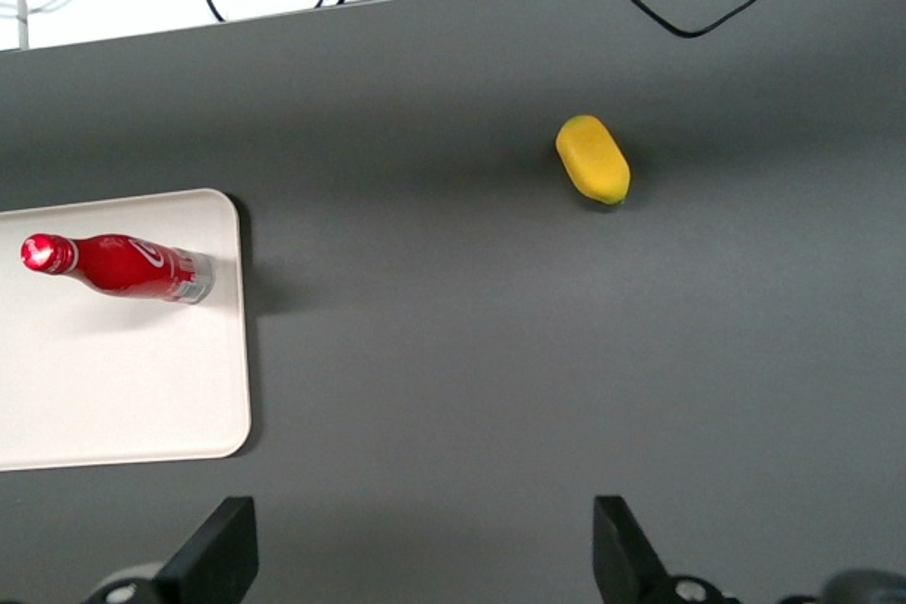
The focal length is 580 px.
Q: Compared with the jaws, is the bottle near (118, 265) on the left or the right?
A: Left.
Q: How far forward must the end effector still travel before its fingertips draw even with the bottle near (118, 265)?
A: Approximately 304 mm.
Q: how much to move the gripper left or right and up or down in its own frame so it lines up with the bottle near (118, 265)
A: 259 mm left, 50 mm up.
